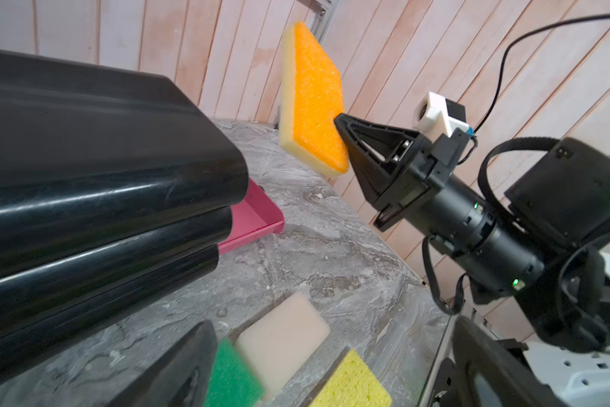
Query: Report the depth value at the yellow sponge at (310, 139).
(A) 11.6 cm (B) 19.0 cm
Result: B
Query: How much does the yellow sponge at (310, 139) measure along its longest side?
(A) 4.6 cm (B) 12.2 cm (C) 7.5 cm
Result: B
